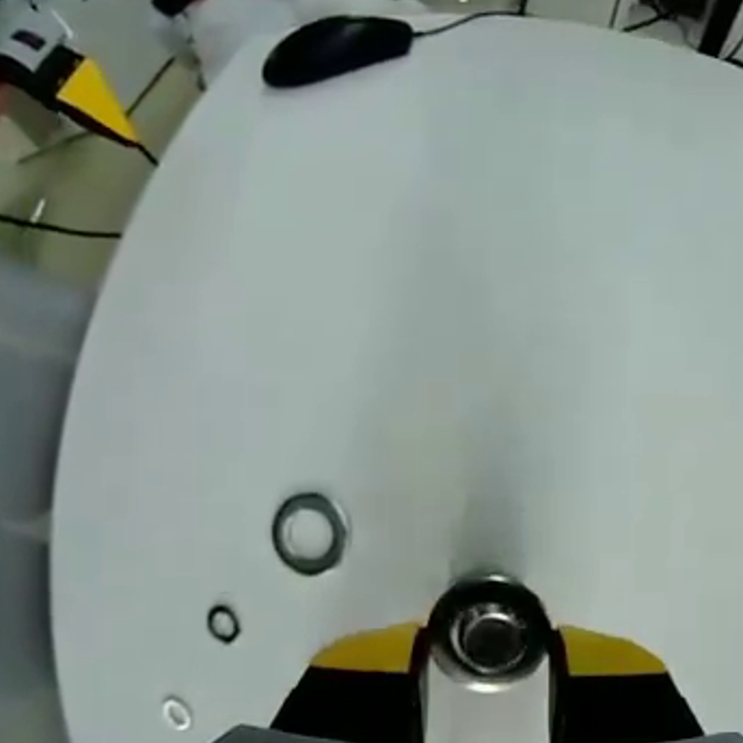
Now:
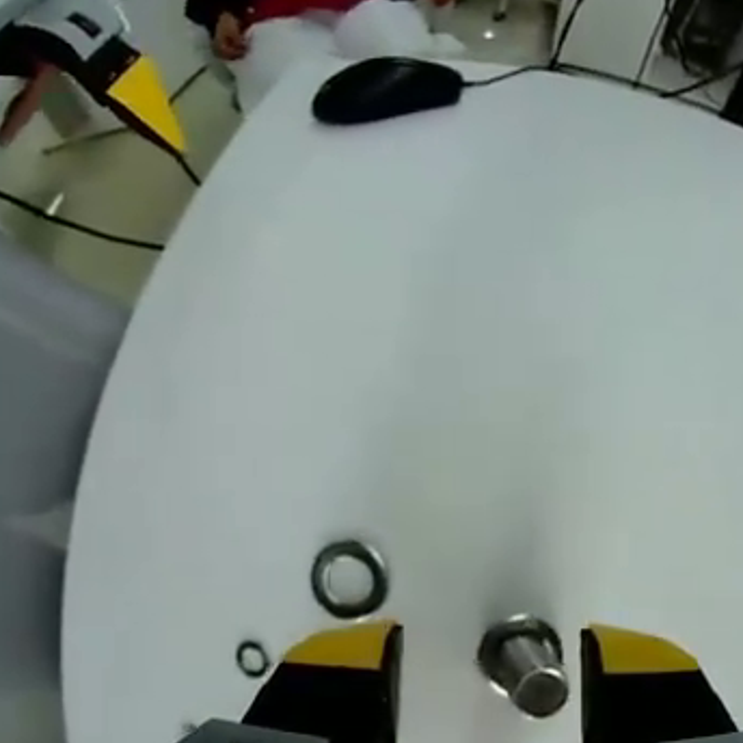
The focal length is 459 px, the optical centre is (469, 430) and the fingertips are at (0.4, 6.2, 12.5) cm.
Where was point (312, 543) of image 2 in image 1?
[273, 499]
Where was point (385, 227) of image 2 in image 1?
[340, 181]
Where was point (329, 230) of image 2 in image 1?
[285, 190]
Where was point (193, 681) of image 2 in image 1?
[175, 654]
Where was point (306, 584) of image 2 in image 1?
[268, 540]
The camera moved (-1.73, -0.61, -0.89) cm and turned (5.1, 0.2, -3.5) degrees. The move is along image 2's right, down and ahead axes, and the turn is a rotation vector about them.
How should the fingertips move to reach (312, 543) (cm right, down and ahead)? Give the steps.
Match in image 1: (273, 499)
Lens distortion: too large to triangulate
Depth: about 19.1 cm
Right of the camera: about -7.0 cm
Down from the camera: about 5.0 cm
Offset = (right, down, depth) - fingertips = (-7.0, 5.0, 19.1) - (0.4, 6.2, 12.5) = (-7.4, -1.2, 6.6) cm
Between the fingers? no
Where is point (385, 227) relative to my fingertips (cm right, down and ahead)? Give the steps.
Match in image 1: (340, 181)
Lens distortion: too large to triangulate
Depth: about 23.8 cm
Right of the camera: about -4.8 cm
Down from the camera: about -11.4 cm
Offset = (right, down, depth) - fingertips = (-4.8, -11.4, 23.8) - (0.4, 6.2, 12.5) = (-5.2, -17.6, 11.3) cm
Between the fingers? no
